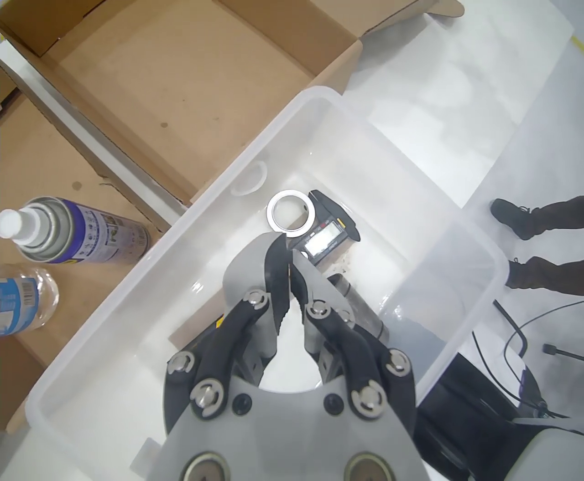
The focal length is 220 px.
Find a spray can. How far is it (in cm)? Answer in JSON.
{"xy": [51, 229], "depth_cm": 12.1}
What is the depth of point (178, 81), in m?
0.23
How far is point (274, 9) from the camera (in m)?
0.21
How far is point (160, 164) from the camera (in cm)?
22.8
